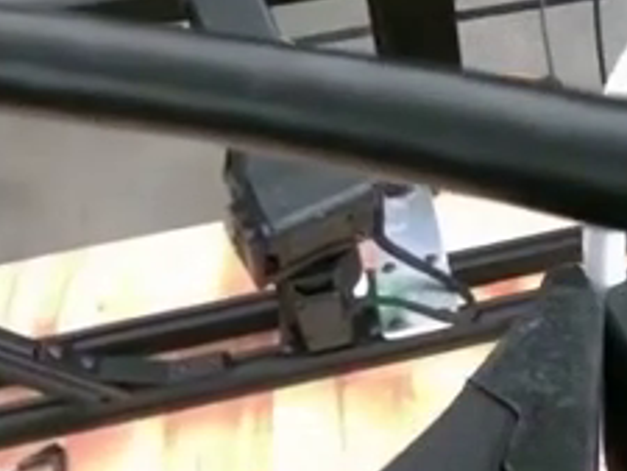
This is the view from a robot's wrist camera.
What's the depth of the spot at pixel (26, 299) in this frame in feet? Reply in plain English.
Estimated at 2.4ft.
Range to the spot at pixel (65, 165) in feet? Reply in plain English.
7.8ft or so.
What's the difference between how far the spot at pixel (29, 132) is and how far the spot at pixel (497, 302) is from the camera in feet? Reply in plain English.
6.5ft behind.
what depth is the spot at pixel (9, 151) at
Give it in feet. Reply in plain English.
Close to 8.2ft.
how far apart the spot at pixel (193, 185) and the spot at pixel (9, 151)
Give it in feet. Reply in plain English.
Roughly 1.9ft in a straight line.
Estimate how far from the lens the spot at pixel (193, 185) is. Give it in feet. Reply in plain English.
Roughly 7.2ft.
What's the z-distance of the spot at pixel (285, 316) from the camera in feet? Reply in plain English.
Maybe 1.9ft.
